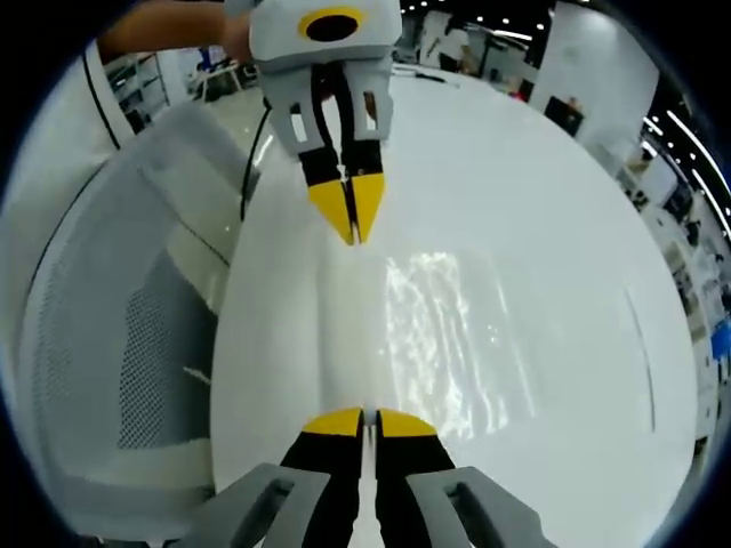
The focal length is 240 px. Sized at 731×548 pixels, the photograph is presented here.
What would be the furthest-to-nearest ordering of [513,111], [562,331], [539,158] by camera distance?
[513,111] > [539,158] > [562,331]

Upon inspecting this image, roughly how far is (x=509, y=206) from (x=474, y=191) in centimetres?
5.7

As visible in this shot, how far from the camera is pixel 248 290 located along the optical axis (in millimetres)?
202

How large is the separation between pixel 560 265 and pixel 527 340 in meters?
0.137

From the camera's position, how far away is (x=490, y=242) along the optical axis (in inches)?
9.63

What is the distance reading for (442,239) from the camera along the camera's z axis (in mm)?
241

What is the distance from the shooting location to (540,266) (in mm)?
234

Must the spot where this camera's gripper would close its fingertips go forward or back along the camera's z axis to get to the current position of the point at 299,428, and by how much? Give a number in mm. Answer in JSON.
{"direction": "forward", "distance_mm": 23}

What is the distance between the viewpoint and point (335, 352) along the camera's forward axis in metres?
0.180

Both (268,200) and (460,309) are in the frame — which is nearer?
(460,309)

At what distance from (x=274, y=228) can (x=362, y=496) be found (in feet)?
0.846

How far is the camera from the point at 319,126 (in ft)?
0.384

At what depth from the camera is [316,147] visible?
0.123 metres

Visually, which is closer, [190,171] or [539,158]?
[190,171]

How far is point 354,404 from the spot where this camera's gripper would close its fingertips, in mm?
48

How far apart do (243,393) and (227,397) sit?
0.051 feet

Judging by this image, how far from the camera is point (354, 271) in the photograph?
8.53 inches

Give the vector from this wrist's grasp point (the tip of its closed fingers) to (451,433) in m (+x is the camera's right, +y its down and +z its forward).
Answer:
(0.053, 0.051, 0.024)

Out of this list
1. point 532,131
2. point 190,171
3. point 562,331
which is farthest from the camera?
point 532,131

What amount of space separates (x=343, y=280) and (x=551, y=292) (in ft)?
0.756

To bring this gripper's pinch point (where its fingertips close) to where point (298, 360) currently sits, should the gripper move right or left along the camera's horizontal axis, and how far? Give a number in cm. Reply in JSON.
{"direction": "left", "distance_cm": 6.3}

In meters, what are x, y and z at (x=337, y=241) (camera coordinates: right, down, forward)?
(-0.028, -0.049, 0.232)

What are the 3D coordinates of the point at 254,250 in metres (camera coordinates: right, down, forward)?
(-0.113, -0.042, 0.223)

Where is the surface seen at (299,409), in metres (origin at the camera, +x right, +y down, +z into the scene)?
(-0.049, 0.086, 0.158)

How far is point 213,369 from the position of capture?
0.165m

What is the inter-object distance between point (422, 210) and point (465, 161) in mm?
172

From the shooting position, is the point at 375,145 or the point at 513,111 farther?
the point at 513,111
